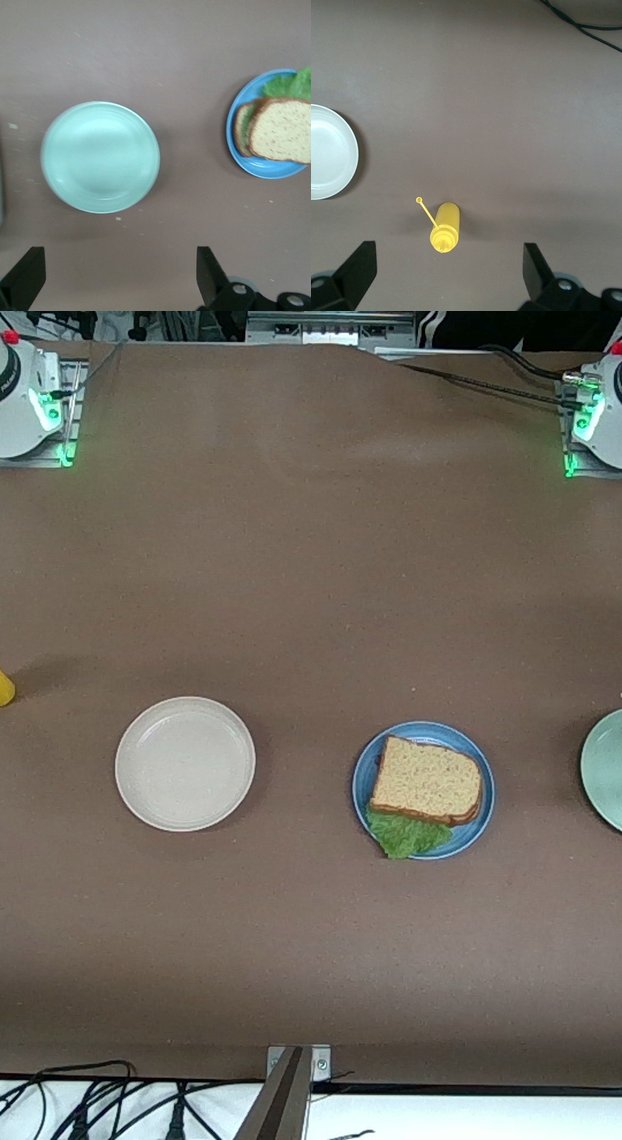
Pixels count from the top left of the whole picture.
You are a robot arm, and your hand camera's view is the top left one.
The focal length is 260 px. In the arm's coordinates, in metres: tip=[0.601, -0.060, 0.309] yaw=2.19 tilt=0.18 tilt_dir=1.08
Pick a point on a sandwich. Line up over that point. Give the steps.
Sandwich: at (288, 131)
Going straight down, the gripper lands at: (118, 147)
Error right in the image ≈ 0.291 m
Error up in the image ≈ 0.029 m
Image right, in the arm's axes = (cos(yaw), sin(yaw)) = (cos(2.19), sin(2.19)) = (-0.580, 0.814)
Image up, in the arm's axes = (-sin(yaw), cos(yaw)) = (-0.814, -0.580)
Move = error right * image right + error up * image up = 0.291 * (-0.580, 0.814) + 0.029 * (-0.814, -0.580) = (-0.192, 0.220) m
New position = tip + move = (0.601, -0.060) + (-0.192, 0.220) = (0.409, 0.160) m
Distance to move = sqrt((-0.192)^2 + 0.220^2) = 0.292 m
Already lined up (within 0.02 m)? 0.292 >= 0.02, so no
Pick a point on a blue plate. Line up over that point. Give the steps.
Blue plate: at (269, 170)
Going straight down, the gripper lands at: (118, 147)
Error right in the image ≈ 0.291 m
Error up in the image ≈ -0.055 m
Image right, in the arm's axes = (cos(yaw), sin(yaw)) = (cos(2.19), sin(2.19)) = (-0.580, 0.814)
Image up, in the arm's axes = (-sin(yaw), cos(yaw)) = (-0.814, -0.580)
Move = error right * image right + error up * image up = 0.291 * (-0.580, 0.814) + (-0.055) * (-0.814, -0.580) = (-0.124, 0.269) m
New position = tip + move = (0.601, -0.060) + (-0.124, 0.269) = (0.477, 0.209) m
Distance to move = sqrt((-0.124)^2 + 0.269^2) = 0.296 m
Already lined up (within 0.02 m)? 0.296 >= 0.02, so no
